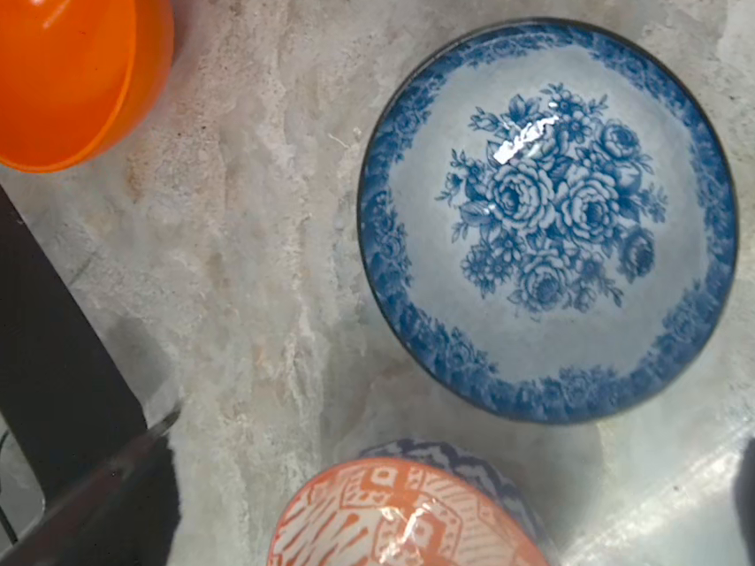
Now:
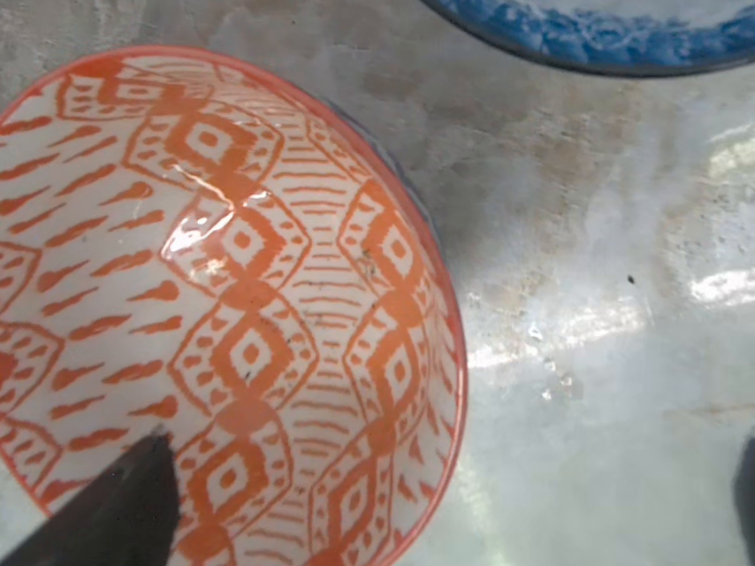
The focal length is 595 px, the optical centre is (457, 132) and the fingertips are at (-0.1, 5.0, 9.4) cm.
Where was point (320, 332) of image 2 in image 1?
out of view
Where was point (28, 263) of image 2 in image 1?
out of view
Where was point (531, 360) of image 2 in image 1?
[632, 564]
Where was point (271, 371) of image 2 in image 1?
out of view
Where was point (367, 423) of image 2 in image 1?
out of view
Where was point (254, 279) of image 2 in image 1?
[433, 556]
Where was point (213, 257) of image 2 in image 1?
[405, 549]
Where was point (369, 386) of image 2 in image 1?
out of view
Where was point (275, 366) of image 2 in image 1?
out of view
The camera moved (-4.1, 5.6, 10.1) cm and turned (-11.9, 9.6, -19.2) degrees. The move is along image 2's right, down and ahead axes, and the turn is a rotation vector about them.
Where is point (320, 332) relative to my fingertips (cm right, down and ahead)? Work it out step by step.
Same point in image 1: out of view, so can't triangulate
Depth by eye ≈ 16.8 cm
Right of the camera ≈ -3.8 cm
Down from the camera ≈ 5.3 cm
From the fingertips = (right, down, depth) - fingertips = (-3.8, 5.3, 16.8) - (-0.1, 5.0, 9.4) = (-3.7, 0.3, 7.4) cm
If I closed now, would that point be between the fingertips? no
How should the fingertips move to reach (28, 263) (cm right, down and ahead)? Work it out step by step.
Same point in image 1: out of view, so can't triangulate
Depth by eye ≈ 14.2 cm
Right of the camera ≈ -10.2 cm
Down from the camera ≈ 2.9 cm
From the fingertips = (right, down, depth) - fingertips = (-10.2, 2.9, 14.2) - (-0.1, 5.0, 9.4) = (-10.1, -2.1, 4.8) cm
If I closed now, would that point be between the fingertips? no
